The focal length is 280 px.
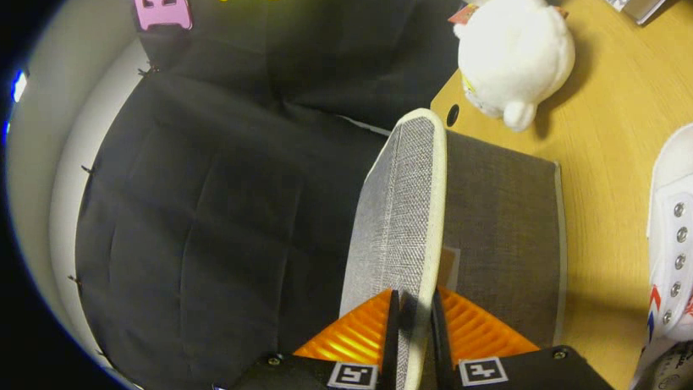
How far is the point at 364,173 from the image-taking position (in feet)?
3.376

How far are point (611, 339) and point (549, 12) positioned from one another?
35.6cm

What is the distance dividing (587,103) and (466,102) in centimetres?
34.8

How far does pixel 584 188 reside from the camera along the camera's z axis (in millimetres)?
188

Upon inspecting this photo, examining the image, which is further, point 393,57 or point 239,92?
point 239,92

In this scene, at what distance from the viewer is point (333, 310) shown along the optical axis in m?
0.888

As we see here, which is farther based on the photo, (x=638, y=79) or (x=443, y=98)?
(x=443, y=98)

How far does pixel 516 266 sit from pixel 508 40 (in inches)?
9.84

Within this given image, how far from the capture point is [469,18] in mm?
275

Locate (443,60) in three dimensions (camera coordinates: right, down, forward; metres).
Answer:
(0.235, -0.403, 0.610)

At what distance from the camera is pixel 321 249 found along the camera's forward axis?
0.945m

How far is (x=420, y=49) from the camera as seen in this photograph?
1.960 ft

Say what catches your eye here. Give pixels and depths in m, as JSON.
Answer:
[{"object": "storage box", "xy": [471, 219], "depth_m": 0.180}]

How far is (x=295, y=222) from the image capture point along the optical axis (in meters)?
0.962

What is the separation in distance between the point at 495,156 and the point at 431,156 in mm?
90

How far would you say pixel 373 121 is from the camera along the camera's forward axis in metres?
1.046

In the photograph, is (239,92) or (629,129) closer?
(629,129)

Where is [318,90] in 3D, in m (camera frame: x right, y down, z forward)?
(-0.116, -0.421, 0.933)
